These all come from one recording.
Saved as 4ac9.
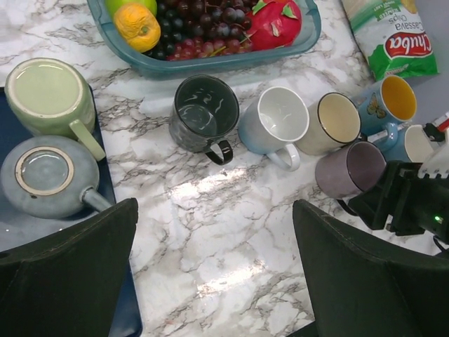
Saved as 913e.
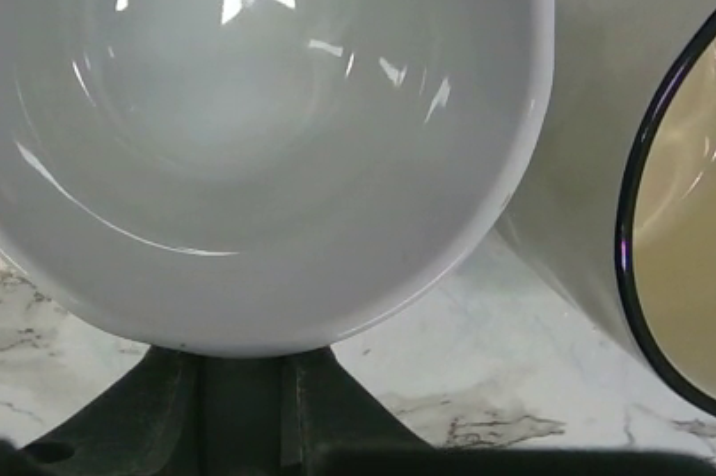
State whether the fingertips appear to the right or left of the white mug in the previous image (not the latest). Left
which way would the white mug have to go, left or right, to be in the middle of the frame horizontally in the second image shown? Right
